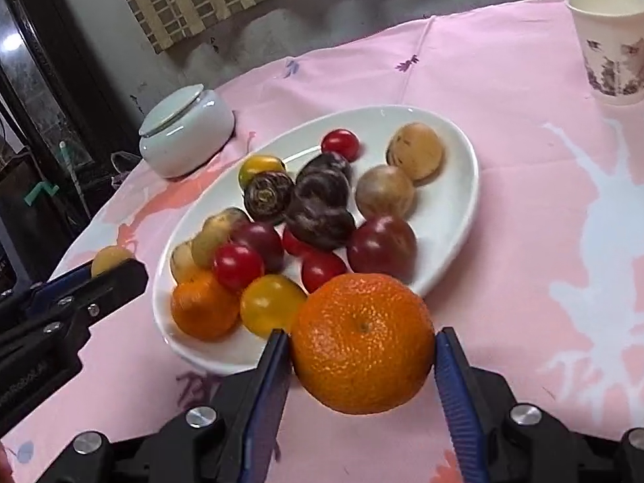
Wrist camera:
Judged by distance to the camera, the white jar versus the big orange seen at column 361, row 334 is farther.
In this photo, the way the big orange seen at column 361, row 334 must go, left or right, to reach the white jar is left.
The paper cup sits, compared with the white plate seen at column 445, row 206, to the right in the photo.
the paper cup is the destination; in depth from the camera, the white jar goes closer
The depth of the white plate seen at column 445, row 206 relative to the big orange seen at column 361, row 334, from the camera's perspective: farther.
